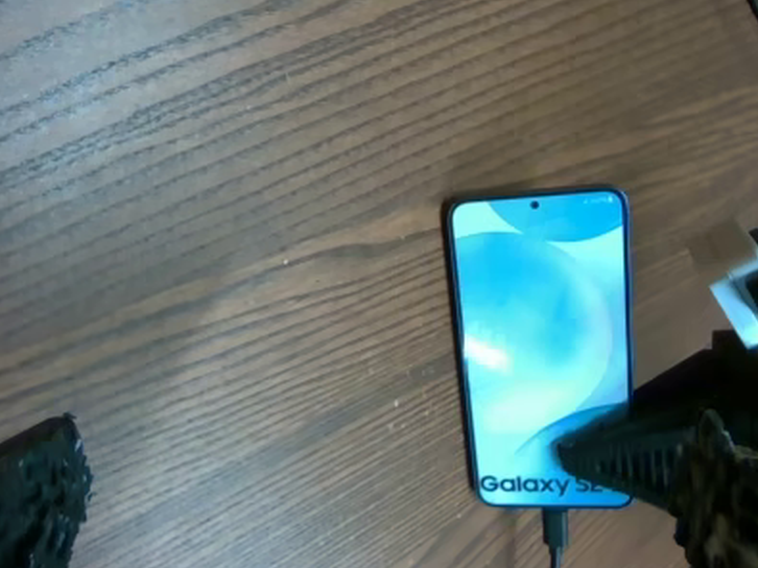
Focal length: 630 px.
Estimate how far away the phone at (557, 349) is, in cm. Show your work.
Real span ≈ 7.7 cm
Edge pixels: (459, 356), (629, 345)
Apparent span = sqrt((629 - 459)^2 + (356 - 345)^2) = 170 px
Distance from the camera = focal length * real span / apparent span = 630 * 7.7 / 170 = 28.5 cm
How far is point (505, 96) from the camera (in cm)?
29.0
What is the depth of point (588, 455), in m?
0.285
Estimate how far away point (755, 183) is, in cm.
43.6
